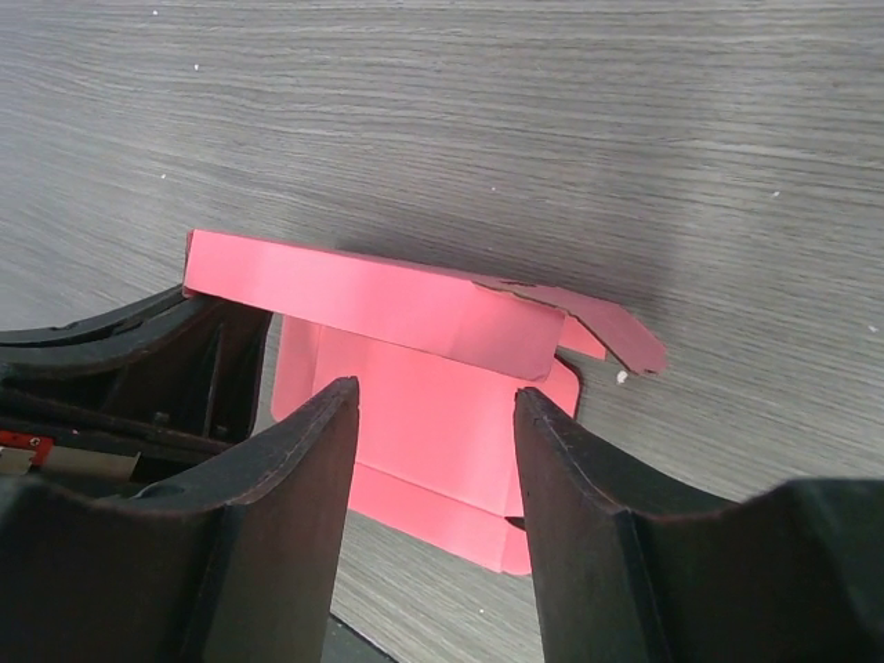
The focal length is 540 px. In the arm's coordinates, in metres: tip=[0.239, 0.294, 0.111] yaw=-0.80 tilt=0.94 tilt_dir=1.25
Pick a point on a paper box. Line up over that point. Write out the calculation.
Paper box: pixel (439, 346)
Spot straight below the gripper: (550, 361)
Error right in the picture ~ -0.002 m
Error up in the picture ~ 0.013 m
Picture right, in the arm's axes = (cos(yaw), sin(yaw)) = (cos(-0.80), sin(-0.80)) = (0.697, -0.717)
Picture up, in the arm's axes = (-sin(yaw), cos(yaw)) = (0.717, 0.697)
Move = error right * picture right + error up * picture up = -0.002 * (0.697, -0.717) + 0.013 * (0.717, 0.697) = (0.008, 0.010) m
New position = tip + move = (0.239, 0.294) + (0.008, 0.010) = (0.247, 0.304) m
Distance to move = sqrt(0.008**2 + 0.010**2) = 0.013 m
Lined up before the move (within 0.02 m)? 0.013 < 0.02, so yes
